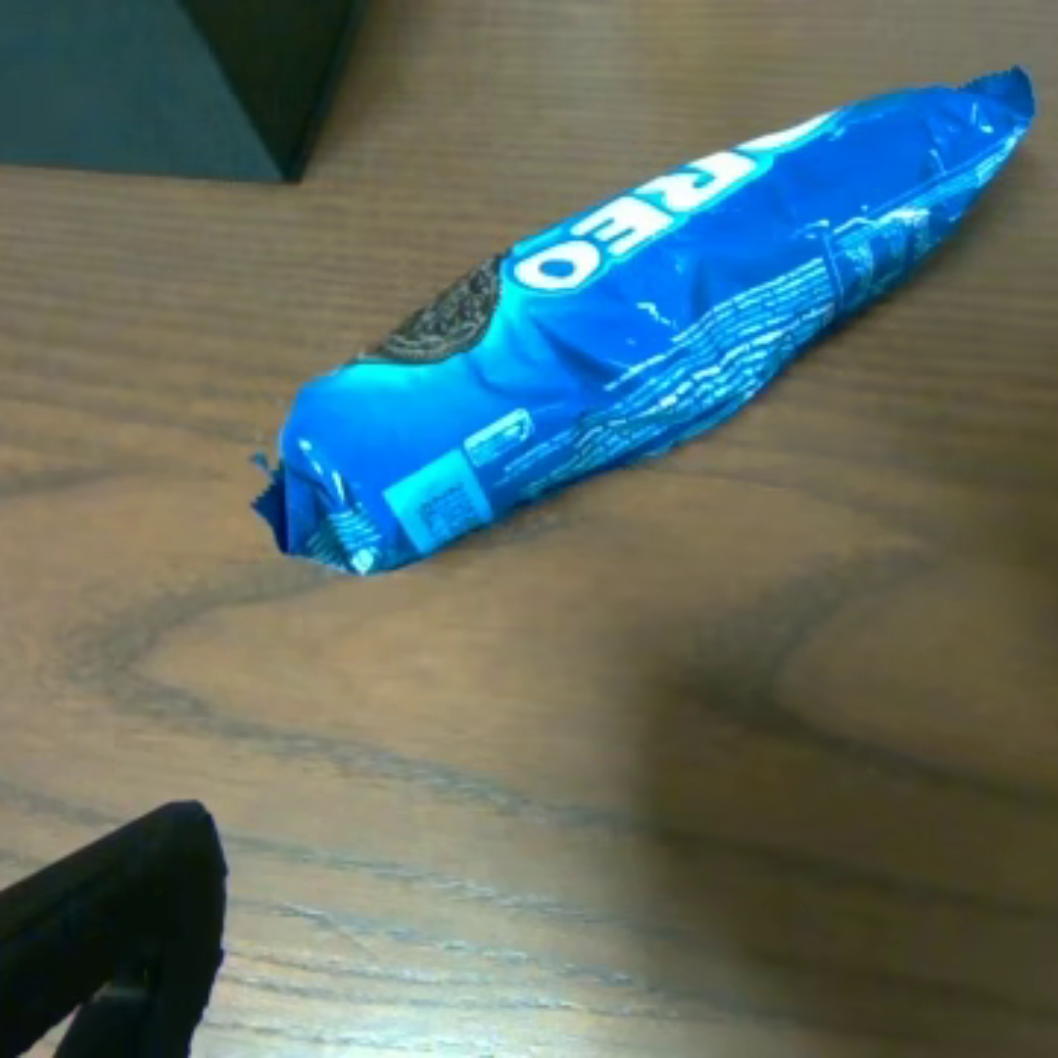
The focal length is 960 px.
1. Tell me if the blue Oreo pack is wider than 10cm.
No.
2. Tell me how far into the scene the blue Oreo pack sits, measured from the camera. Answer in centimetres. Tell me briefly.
Looks like 19.2cm.
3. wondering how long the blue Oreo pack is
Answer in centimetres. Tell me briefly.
I'd put the blue Oreo pack at 17.2cm.
